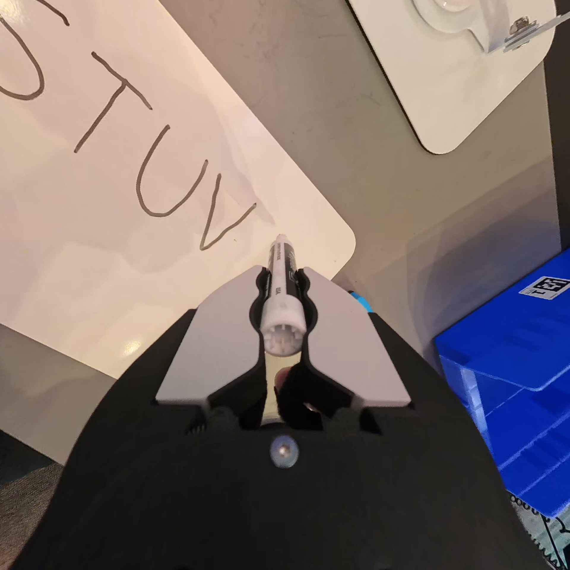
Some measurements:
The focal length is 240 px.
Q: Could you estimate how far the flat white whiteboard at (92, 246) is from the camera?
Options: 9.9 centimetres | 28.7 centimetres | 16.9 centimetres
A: 16.9 centimetres
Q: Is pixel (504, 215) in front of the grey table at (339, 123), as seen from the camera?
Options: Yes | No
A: No
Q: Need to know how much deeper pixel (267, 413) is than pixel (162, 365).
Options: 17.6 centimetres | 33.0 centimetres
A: 17.6 centimetres
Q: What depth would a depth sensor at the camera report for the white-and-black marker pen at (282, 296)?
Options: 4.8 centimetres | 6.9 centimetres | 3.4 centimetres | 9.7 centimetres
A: 9.7 centimetres
